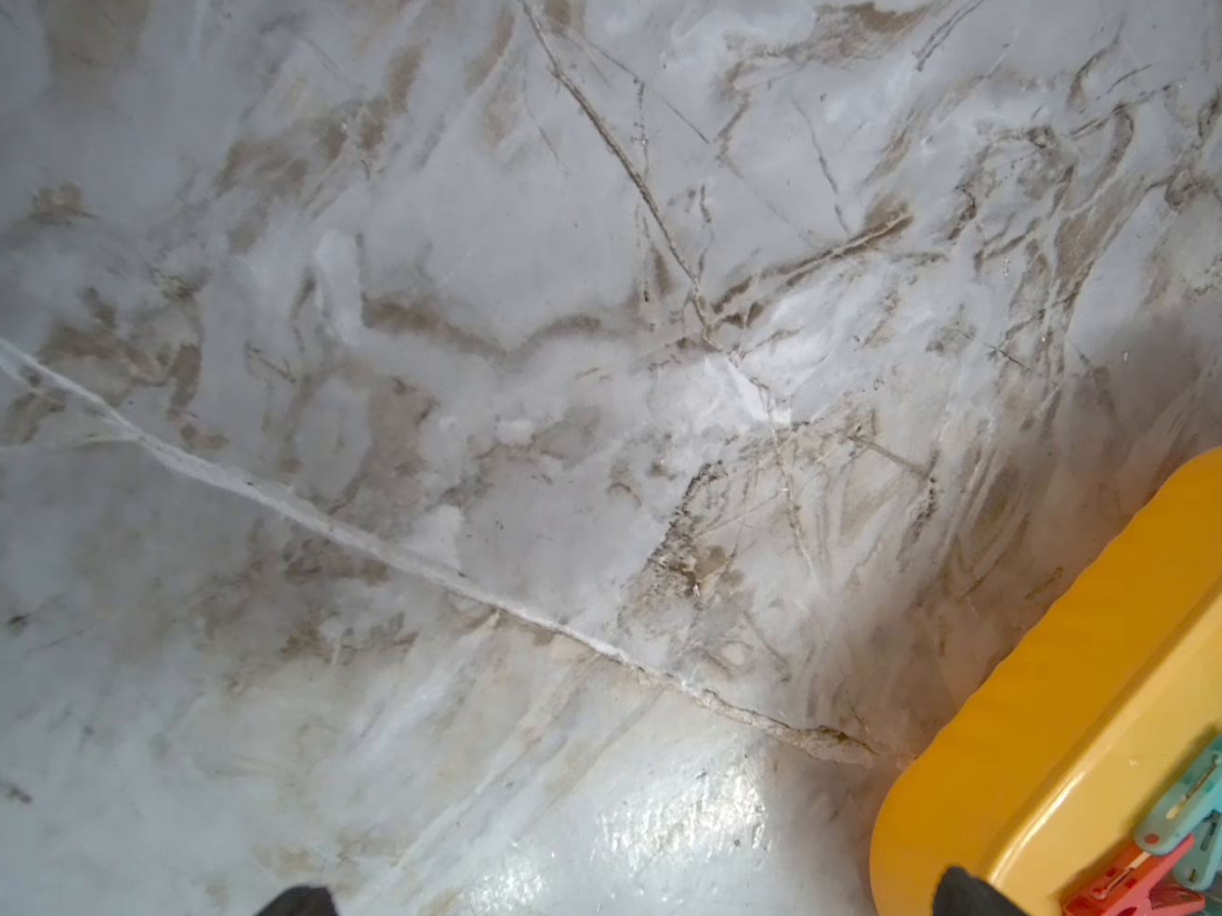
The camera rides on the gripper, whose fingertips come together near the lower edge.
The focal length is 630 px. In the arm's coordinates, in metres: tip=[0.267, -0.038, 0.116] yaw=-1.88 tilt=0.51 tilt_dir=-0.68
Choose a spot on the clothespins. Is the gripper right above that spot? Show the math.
Clothespins: at (1203, 849)
Going straight down, the gripper lands at: (574, 725)
Error right in the image ≈ 0.245 m
Error up in the image ≈ -0.058 m
Image right, in the arm's axes = (cos(yaw), sin(yaw)) = (cos(-1.88), sin(-1.88)) = (-0.304, -0.953)
Image up, in the arm's axes = (-sin(yaw), cos(yaw)) = (0.953, -0.304)
Move = error right × image right + error up × image up = 0.245 × (-0.304, -0.953) + (-0.058) × (0.953, -0.304) = (-0.130, -0.216) m
Goal = tip + move = (0.267, -0.038) + (-0.130, -0.216) = (0.137, -0.254) m
Distance to move = √((-0.130)² + (-0.216)²) = 0.252 m
Lined up (within 0.02 m)? 0.252 ≥ 0.02, so no
